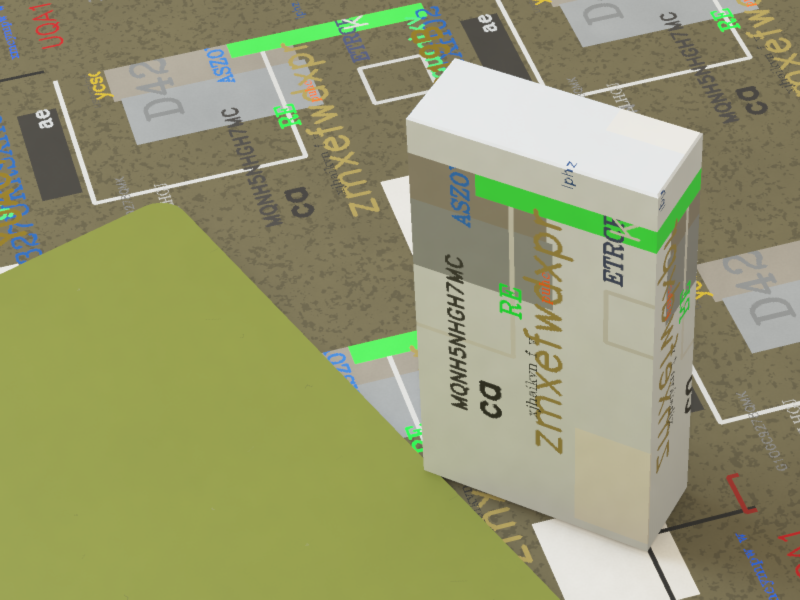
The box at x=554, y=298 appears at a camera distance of 961 mm.
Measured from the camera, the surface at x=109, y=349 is 1115 mm away.
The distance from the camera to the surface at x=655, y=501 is 1014 mm.
